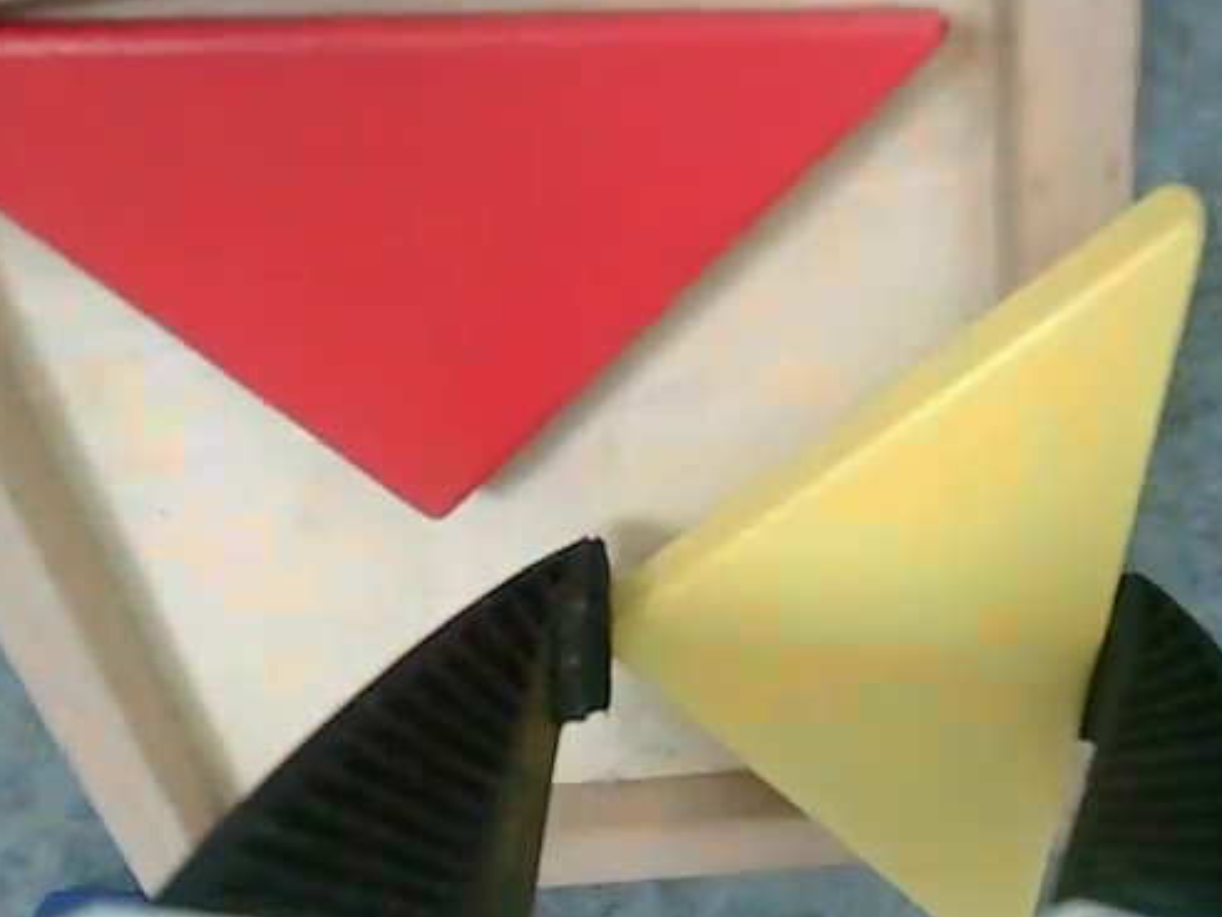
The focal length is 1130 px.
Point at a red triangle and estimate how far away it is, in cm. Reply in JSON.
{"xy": [430, 209], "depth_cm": 11.5}
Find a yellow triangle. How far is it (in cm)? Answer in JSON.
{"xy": [925, 582], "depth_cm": 11.1}
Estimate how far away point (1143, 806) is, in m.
0.091
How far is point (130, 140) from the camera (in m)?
0.112
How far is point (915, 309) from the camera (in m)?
0.124
